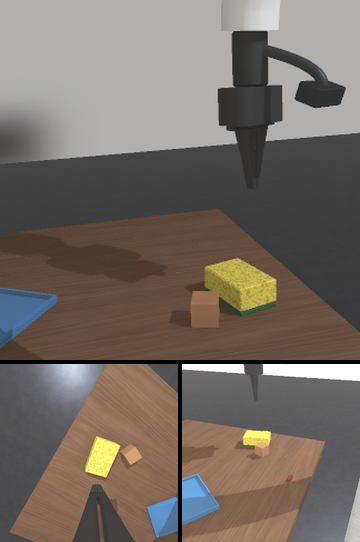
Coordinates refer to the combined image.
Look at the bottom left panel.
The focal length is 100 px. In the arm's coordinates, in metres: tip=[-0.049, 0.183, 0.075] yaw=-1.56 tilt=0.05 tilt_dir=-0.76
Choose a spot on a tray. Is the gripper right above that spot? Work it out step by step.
Tray: pixel (164, 516)
Going straight down, the gripper lands at: (91, 457)
Offset right in the image ≈ 0.267 m
Offset up in the image ≈ -0.247 m
Image right, in the arm's axes = (cos(yaw), sin(yaw)) = (cos(-1.56), sin(-1.56)) = (0.011, -1.000)
Image up, in the arm's axes = (-sin(yaw), cos(yaw)) = (1.000, 0.011)
Move = offset right × image right + offset up × image up = 0.267 × (0.011, -1.000) + (-0.247) × (1.000, 0.011) = (-0.244, -0.270) m
New position = tip + move = (-0.049, 0.183) + (-0.244, -0.270) = (-0.293, -0.087) m
Length of the move = √((-0.244)² + (-0.270)²) = 0.364 m
Lined up (within 0.02 m)? 0.364 ≥ 0.02, so no
